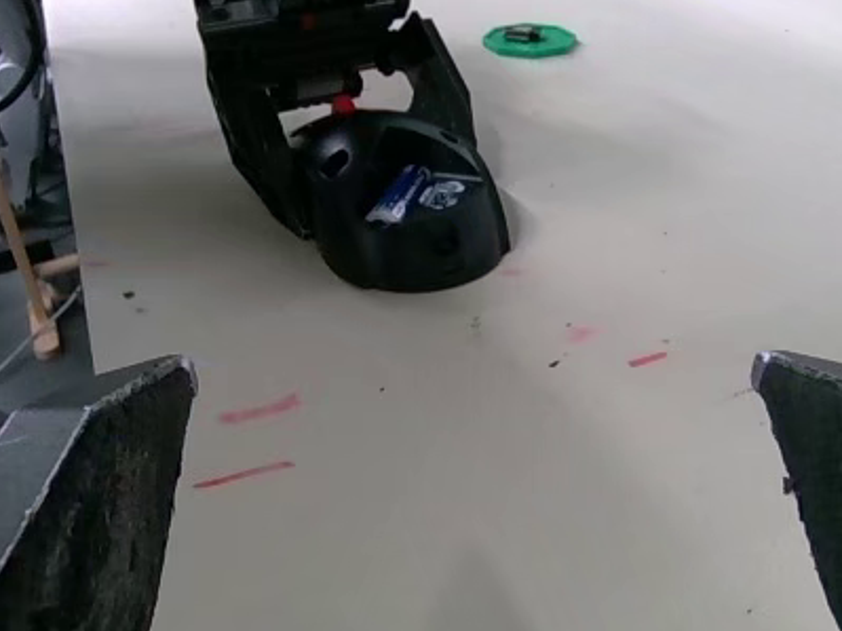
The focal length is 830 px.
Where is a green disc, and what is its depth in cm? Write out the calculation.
Location: (515, 39)
Endpoints: (484, 41), (577, 41)
Size in pixels = 577 - 484 = 93 px
Actual size ≈ 5.1 cm
Distance = focal length · actual size / size in pixels = 830 · 5.1 / 93 = 45.5 cm
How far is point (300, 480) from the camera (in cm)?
20.1
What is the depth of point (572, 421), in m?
0.216
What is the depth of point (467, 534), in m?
0.186
